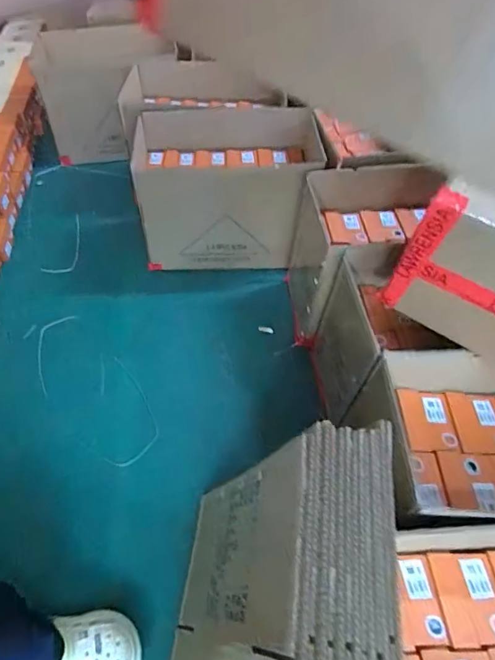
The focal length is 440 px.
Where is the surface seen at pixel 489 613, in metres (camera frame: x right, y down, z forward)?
(0.360, 0.426, 0.789)

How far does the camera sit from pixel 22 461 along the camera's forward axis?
3.755 feet

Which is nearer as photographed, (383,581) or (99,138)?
(383,581)

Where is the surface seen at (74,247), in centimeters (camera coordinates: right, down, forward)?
(-64.1, -31.1, 153.2)

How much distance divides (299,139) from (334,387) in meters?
0.784

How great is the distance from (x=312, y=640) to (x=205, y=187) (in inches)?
38.61

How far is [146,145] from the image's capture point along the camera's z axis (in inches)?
51.95

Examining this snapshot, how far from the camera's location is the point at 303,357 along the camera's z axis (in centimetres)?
132.0

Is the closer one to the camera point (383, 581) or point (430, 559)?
point (383, 581)

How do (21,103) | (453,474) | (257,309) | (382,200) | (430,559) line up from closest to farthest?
(430,559), (453,474), (382,200), (257,309), (21,103)

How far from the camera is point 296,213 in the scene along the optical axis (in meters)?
1.234

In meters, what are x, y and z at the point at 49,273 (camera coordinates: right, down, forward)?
(-0.694, -0.206, 1.449)

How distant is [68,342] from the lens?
4.387ft

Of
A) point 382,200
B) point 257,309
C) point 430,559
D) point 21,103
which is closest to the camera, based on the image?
point 430,559

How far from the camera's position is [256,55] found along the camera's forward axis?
130.7 cm

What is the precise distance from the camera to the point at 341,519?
1.980ft

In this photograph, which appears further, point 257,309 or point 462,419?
point 257,309

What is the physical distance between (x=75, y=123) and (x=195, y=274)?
789 mm

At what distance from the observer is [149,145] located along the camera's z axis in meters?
1.322

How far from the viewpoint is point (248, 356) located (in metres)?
1.354

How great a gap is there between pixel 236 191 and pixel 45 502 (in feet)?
3.086

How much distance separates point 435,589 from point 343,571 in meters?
0.312

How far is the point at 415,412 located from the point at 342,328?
0.379 metres
